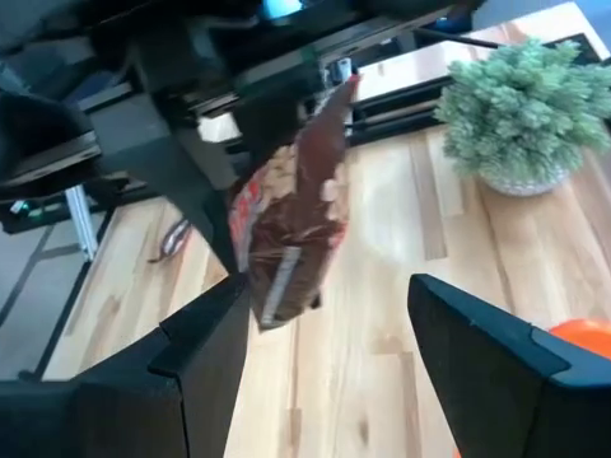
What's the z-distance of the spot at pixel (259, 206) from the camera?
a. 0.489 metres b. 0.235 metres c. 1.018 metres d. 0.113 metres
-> d
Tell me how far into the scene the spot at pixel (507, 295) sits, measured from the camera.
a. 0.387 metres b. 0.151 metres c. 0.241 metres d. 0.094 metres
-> a
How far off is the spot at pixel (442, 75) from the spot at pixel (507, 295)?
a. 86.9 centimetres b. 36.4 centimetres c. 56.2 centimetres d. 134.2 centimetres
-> b
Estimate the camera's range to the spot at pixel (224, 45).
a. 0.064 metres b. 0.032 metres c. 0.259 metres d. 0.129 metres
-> d
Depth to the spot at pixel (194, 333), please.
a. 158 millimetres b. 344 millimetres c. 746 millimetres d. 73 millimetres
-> d
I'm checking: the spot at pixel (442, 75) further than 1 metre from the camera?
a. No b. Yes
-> a
